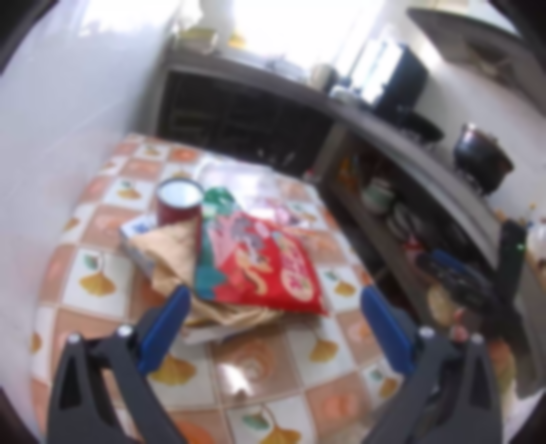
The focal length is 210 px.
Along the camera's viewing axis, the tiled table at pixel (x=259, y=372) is 20 cm out.
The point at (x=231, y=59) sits 76 cm from the camera.
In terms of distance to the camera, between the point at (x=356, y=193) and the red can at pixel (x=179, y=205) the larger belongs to the point at (x=356, y=193).
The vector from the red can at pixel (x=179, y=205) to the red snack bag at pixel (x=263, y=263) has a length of 12 cm.
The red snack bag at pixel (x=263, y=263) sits 23 cm from the camera.
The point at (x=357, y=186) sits 105 cm from the camera.
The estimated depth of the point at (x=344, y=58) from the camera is 120 cm.
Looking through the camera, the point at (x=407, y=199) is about 111 cm away.
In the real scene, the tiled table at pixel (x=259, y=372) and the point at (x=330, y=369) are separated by 10 cm, point to point.
